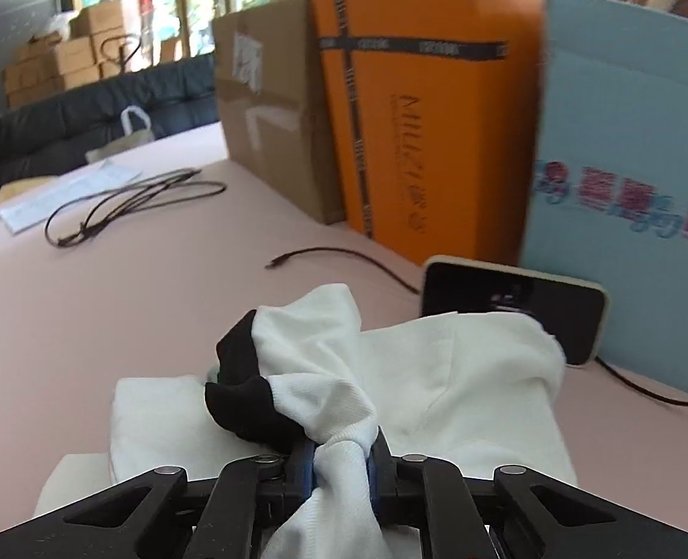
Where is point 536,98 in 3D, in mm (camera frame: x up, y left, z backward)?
(157, -161, -340)

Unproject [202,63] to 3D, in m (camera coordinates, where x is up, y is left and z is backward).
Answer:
(1.046, 0.665, -1.922)

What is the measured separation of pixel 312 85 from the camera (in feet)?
1.535

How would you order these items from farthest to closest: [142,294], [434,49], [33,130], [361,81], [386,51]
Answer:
[33,130]
[142,294]
[361,81]
[386,51]
[434,49]

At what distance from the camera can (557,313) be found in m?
0.325

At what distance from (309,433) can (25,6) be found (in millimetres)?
6375

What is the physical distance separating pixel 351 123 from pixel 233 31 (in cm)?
34.3

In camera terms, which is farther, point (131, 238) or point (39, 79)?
point (39, 79)

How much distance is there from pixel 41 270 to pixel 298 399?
589 mm

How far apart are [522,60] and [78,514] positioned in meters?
0.385

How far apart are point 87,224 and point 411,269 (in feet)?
1.665

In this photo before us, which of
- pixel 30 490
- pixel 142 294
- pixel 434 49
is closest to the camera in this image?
pixel 30 490

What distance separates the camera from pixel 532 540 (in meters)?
0.059

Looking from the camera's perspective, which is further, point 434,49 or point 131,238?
point 131,238

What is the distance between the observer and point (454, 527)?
6.3 centimetres

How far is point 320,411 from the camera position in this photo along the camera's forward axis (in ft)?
0.373

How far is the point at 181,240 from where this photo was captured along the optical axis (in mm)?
563

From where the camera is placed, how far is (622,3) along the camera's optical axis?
0.697 ft

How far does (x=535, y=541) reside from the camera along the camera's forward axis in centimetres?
5.8

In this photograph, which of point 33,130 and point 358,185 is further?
point 33,130

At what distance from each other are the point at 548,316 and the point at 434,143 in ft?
0.565

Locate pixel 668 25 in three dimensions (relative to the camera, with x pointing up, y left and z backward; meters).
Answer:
(0.169, -0.204, -0.200)

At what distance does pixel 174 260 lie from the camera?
0.518 m
